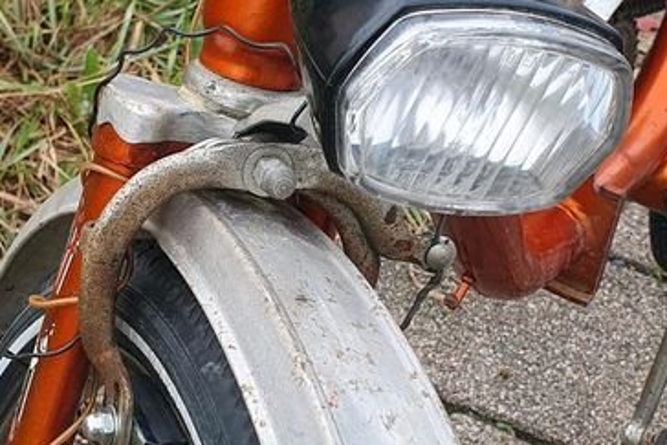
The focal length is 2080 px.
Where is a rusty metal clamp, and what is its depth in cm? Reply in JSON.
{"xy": [222, 174], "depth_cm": 65.4}
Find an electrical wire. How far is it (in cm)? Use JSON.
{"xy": [184, 35], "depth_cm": 69.0}
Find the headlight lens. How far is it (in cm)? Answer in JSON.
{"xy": [479, 112], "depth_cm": 58.2}
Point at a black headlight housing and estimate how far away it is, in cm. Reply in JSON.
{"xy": [482, 52], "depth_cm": 57.2}
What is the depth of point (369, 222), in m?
0.686
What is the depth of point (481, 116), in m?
0.583
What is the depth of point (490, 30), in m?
0.568
